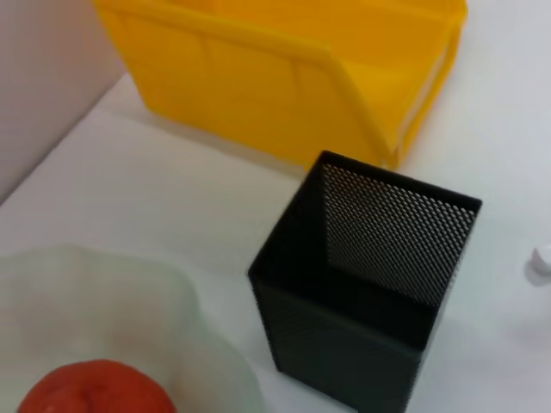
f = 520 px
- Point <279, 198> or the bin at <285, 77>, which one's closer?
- the bin at <285, 77>
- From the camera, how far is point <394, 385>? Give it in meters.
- roughly 0.215 m
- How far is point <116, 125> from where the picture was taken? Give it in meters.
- roughly 0.413 m
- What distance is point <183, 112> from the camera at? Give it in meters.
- roughly 0.387 m
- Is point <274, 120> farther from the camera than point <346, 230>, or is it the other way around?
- point <274, 120>
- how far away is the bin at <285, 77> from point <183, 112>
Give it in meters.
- roughly 0.120 m
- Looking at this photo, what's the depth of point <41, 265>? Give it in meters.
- roughly 0.298 m
